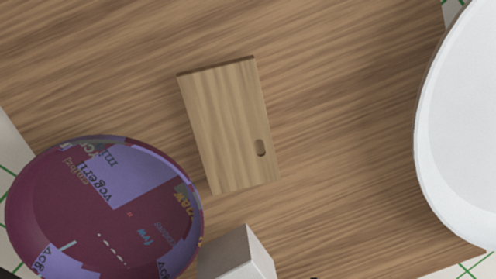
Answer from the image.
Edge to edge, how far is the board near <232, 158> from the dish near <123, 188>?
1.0 cm
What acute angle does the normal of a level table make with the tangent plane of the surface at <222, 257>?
0°
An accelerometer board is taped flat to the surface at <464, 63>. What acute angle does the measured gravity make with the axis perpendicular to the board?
0°
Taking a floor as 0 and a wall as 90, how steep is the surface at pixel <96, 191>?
0°
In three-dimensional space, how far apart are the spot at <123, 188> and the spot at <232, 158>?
8.2 cm
